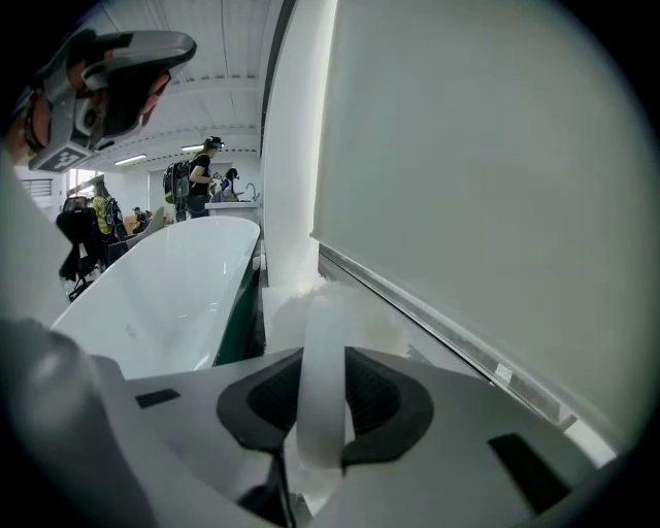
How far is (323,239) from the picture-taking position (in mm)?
469

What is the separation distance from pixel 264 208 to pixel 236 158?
18.664ft

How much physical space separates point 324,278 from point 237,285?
376 mm

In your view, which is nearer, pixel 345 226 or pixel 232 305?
pixel 232 305

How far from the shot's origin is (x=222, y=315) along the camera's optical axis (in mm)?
248

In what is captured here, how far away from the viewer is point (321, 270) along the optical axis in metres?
0.699

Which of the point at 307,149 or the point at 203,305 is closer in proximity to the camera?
the point at 307,149

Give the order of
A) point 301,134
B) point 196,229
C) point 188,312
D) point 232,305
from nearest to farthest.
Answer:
point 232,305 < point 301,134 < point 188,312 < point 196,229

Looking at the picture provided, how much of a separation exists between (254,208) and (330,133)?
44.94 inches

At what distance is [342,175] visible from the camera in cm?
34.3

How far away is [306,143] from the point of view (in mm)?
440

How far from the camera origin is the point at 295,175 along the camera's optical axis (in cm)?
47.0

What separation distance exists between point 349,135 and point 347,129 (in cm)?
2.2

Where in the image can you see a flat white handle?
[322, 361]

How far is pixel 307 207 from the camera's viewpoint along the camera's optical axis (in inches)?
20.66

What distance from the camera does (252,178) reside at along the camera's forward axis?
4.444 meters

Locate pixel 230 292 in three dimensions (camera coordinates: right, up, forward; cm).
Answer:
(-22.1, -5.1, 31.2)

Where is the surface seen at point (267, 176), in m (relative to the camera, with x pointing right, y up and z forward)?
(-0.201, 0.299, 0.441)
